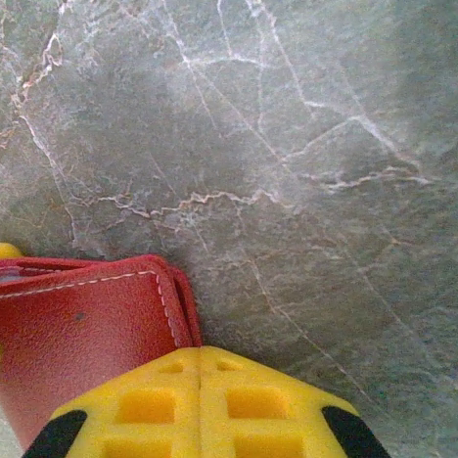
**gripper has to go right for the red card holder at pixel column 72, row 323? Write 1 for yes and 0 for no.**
0

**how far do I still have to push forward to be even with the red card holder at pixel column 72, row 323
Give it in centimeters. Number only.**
0.6

